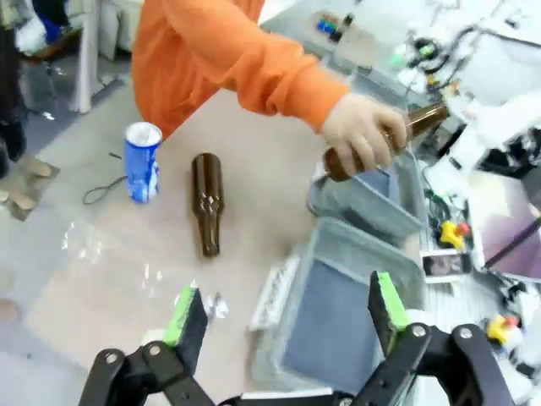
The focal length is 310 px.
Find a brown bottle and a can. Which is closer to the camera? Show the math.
Brown bottle: at (207, 190), depth ~ 47.9 cm
Can: at (144, 135), depth ~ 39.4 cm
Comparison: 39.4 < 47.9
Answer: can
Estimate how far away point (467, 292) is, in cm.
80.9
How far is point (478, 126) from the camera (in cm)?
82.6
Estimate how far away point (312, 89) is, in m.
0.376
